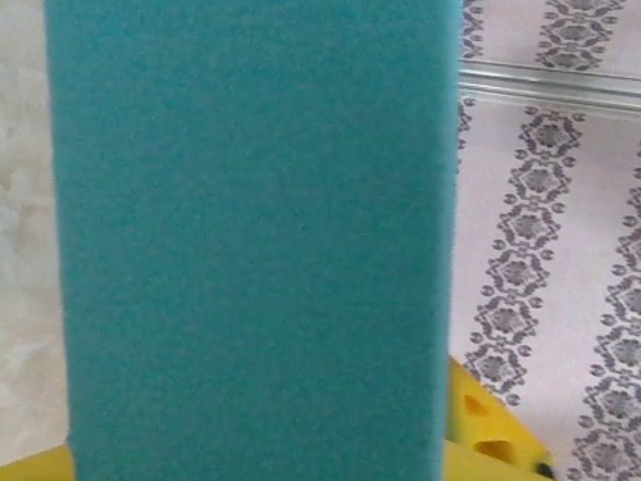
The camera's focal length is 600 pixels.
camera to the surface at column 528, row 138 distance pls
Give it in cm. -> Looks like 79.3cm.
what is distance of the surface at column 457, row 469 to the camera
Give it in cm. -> 7.6cm or so.
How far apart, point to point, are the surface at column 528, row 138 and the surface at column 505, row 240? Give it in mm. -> That's roughly 136mm.
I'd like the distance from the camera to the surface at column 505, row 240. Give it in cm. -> About 77.4cm from the camera.
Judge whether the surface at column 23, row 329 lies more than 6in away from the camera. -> yep
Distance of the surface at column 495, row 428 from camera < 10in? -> yep
